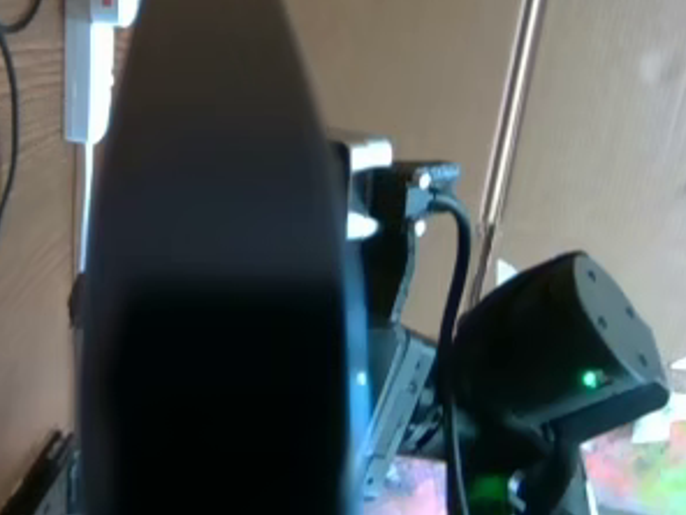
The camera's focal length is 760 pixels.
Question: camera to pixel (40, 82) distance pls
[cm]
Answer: 53.7cm

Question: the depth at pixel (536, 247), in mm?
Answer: 1054mm

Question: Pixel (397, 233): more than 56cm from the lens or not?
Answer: no

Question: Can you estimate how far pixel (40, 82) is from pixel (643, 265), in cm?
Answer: 81.9cm

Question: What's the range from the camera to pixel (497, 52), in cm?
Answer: 96.5cm

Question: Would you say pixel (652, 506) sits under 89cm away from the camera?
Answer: no

